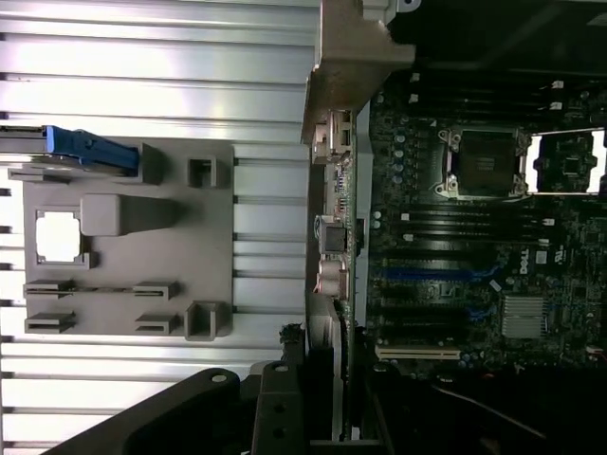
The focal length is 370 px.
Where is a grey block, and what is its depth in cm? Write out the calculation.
Location: (207, 318)
Edge pixels: (208, 302), (208, 340)
Size in pixels = 340 − 302 = 38 px
True size ≈ 4.0 cm
Distance = focal length × true size ÷ size in pixels = 370 × 4.0 ÷ 38 = 38.9 cm
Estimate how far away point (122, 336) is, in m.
0.405
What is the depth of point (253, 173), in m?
0.394
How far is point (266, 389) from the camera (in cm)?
9.5
